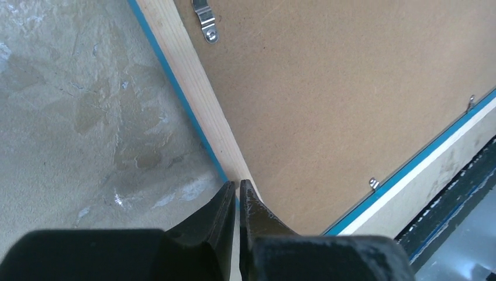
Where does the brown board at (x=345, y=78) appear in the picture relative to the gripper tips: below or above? above
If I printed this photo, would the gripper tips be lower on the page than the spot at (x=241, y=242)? no
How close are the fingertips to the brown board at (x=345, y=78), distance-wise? 113mm
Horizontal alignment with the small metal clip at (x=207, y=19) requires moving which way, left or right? left
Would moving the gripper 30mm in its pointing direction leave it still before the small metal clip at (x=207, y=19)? yes
